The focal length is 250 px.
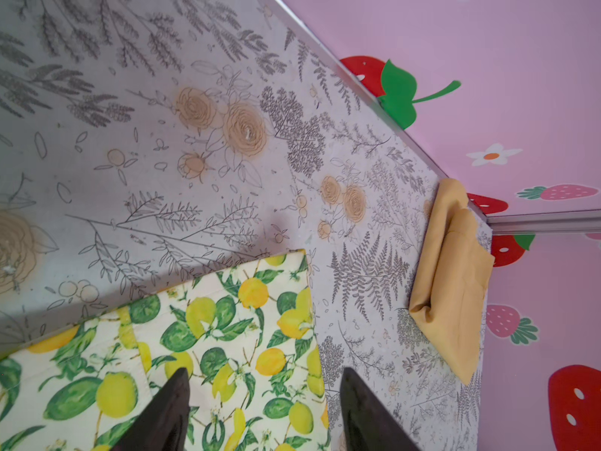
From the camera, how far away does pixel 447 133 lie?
0.396 meters

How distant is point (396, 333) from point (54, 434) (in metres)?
0.335

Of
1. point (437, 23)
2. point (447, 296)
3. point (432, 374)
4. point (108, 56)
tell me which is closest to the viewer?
point (108, 56)

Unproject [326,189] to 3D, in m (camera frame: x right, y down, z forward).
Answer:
(0.025, -0.033, 0.261)

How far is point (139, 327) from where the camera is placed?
138 mm

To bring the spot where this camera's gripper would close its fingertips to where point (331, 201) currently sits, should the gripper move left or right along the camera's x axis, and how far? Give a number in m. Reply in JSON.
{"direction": "right", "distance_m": 0.042}

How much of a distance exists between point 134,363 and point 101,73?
163mm

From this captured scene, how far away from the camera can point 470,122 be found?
37.0 centimetres

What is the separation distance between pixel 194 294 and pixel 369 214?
216mm

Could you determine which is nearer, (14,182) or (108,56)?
(14,182)

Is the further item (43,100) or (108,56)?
(108,56)

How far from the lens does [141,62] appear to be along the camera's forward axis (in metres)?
0.152

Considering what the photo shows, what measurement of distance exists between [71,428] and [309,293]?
0.171m

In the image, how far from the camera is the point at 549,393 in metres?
0.513

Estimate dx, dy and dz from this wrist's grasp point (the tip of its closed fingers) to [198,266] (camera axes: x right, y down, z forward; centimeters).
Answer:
(-6.1, -2.5, 7.9)

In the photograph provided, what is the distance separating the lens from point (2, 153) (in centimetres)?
10.8

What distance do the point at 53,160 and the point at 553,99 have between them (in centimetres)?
46.4

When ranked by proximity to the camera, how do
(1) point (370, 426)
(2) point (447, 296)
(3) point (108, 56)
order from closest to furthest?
(1) point (370, 426) → (3) point (108, 56) → (2) point (447, 296)

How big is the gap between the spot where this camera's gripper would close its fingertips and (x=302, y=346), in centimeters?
13.3

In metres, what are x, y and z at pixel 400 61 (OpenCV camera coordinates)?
(0.102, -0.161, 0.287)

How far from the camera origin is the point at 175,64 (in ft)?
0.545

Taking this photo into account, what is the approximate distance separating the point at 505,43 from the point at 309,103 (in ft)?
0.599

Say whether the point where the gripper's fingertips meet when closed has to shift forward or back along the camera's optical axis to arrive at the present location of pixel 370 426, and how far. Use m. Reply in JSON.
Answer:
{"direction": "back", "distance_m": 0.025}

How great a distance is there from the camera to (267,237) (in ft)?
0.695

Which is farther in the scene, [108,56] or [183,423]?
[108,56]

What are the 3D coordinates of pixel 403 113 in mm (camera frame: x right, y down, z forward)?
(130, -135, 352)

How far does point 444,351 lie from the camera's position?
383 millimetres
